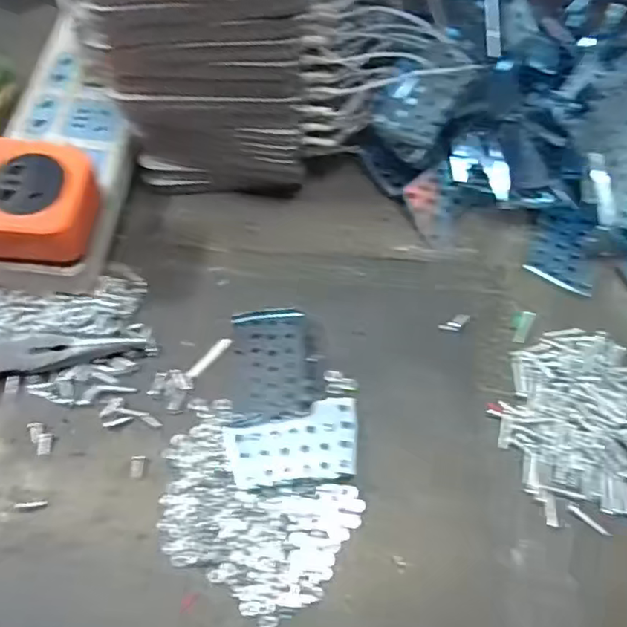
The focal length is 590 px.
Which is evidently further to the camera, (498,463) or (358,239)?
(358,239)

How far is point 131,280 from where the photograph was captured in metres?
0.374

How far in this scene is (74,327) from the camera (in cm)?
35.6

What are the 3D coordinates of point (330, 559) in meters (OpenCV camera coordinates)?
(0.009, 0.128, 0.302)

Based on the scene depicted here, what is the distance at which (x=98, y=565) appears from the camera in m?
0.304

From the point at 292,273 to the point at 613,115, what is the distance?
0.238m

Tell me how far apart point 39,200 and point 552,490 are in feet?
1.051

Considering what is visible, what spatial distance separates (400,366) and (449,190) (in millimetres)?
133

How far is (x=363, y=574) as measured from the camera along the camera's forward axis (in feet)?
0.982

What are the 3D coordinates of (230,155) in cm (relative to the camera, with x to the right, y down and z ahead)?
(-5.2, -10.0, 37.4)

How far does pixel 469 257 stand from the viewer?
15.16 inches

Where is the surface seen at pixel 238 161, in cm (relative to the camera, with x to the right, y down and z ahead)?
(-4.7, -9.7, 37.7)

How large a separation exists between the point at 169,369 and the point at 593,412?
246 mm

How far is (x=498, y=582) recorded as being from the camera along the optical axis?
0.299 m

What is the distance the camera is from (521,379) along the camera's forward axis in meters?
0.343

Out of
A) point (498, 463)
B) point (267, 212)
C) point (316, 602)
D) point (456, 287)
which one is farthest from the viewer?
point (267, 212)

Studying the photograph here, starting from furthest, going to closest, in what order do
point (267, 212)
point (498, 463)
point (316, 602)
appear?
point (267, 212), point (498, 463), point (316, 602)

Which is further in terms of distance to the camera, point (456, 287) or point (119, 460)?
point (456, 287)

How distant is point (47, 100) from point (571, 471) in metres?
0.403

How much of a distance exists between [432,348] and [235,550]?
16.0 cm

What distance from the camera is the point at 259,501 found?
1.013 ft

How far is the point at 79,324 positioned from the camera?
1.174 feet

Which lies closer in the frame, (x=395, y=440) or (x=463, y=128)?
(x=395, y=440)
